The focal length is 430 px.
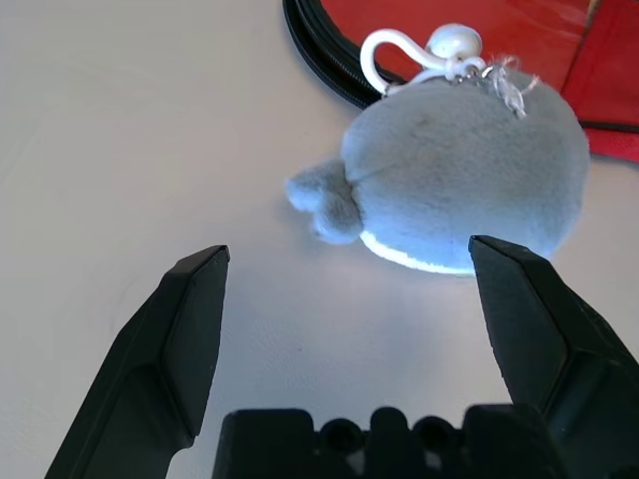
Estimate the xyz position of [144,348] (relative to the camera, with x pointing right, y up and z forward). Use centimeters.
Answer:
(-3.3, -2.0, 7.9)

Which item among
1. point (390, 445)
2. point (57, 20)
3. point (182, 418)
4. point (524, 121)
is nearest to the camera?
point (390, 445)

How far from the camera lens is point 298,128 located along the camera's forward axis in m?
0.215

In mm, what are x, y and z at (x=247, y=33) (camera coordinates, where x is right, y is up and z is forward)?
(-41, 116, 239)

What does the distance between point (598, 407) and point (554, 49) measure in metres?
0.207

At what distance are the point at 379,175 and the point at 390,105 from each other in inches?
1.17

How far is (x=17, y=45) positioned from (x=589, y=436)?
30.5 centimetres

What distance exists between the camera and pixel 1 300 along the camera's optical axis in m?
0.182

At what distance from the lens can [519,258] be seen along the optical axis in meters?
0.100

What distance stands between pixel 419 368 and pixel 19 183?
0.671ft

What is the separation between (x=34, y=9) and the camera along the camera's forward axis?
0.245m

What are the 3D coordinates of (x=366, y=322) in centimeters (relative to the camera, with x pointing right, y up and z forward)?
(2.0, -3.5, 17.9)

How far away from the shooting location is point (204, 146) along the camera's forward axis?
0.693 feet

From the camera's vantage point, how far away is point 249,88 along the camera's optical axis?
0.737 feet

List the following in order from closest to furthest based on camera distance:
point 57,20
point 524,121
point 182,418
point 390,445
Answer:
1. point 390,445
2. point 182,418
3. point 524,121
4. point 57,20

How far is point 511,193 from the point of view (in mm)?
147

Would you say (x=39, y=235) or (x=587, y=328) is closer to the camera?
(x=587, y=328)

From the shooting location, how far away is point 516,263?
9.8 cm

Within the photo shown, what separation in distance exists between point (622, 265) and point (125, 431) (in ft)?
0.675

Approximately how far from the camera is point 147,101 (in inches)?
8.72

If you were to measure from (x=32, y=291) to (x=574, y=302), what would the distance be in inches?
7.98

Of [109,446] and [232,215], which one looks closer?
[109,446]

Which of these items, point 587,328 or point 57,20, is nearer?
point 587,328
